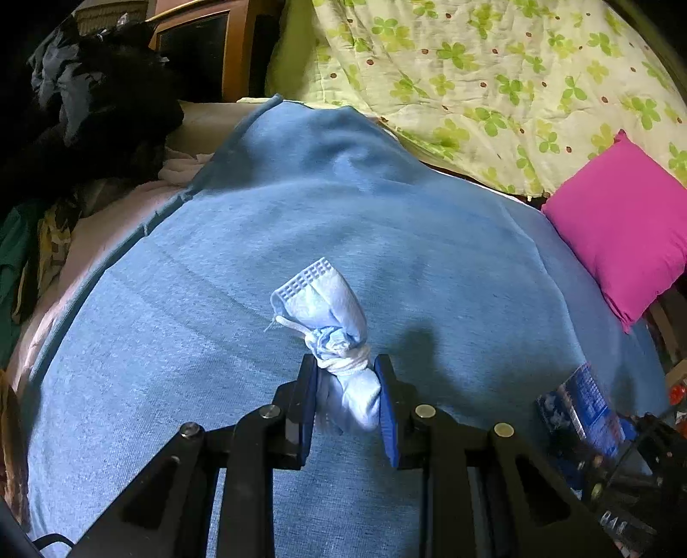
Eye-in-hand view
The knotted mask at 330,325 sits 10.9 centimetres from the camera.
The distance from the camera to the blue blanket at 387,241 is 26.5 centimetres.
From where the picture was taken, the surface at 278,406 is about 8.3 centimetres away.
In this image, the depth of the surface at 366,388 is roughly 10.4 centimetres.
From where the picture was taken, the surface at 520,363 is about 18.4 centimetres away.
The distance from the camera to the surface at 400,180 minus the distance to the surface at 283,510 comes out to 29.4 centimetres.
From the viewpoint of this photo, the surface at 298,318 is 11.0 centimetres away.
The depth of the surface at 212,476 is 6.1 centimetres.
